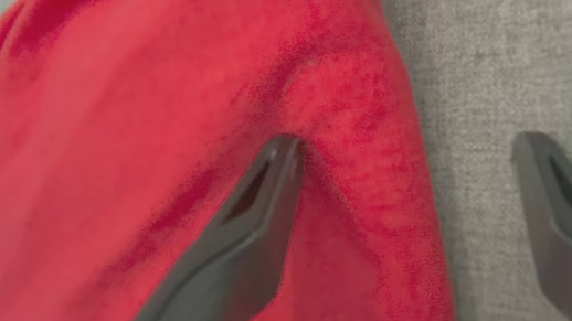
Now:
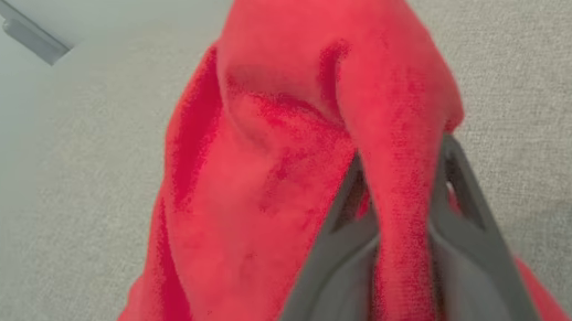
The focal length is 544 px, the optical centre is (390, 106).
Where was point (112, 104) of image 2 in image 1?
out of view
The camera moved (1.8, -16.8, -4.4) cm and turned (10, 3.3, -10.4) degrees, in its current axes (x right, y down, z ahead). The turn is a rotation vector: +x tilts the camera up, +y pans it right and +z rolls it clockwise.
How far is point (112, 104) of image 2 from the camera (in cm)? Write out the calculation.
Same point in image 1: out of view, so can't triangulate
Estimated depth ≈ 43.5 cm
